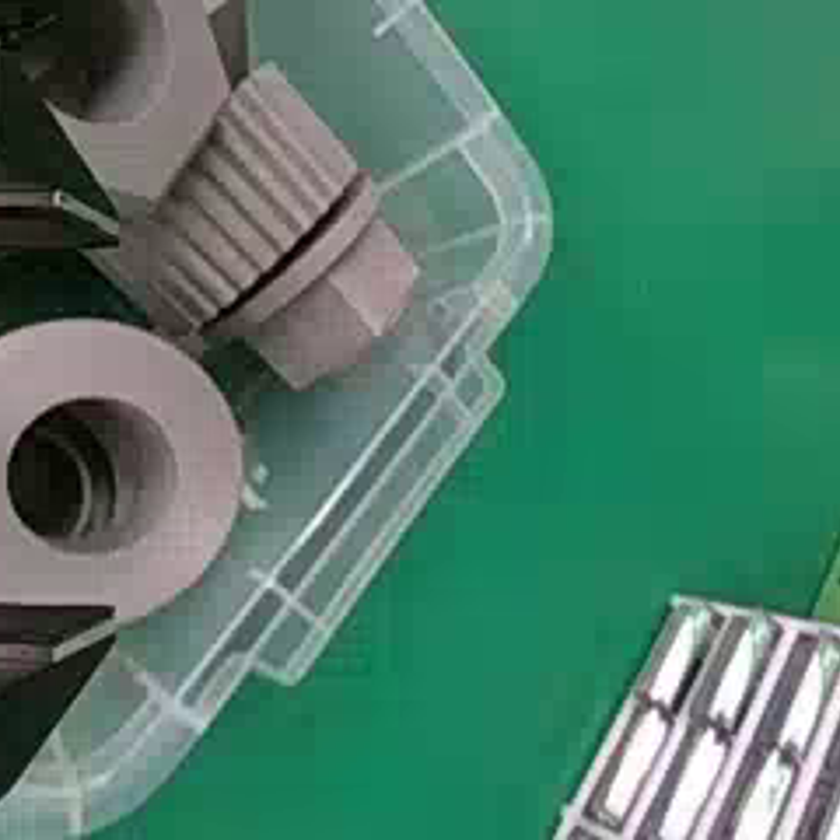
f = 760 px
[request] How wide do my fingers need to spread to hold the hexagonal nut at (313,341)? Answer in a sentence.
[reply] That'd be about 0.032 m.
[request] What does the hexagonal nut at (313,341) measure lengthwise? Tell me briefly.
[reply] About 0.075 m.
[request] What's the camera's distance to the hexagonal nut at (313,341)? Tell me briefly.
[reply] About 0.306 m from the camera.
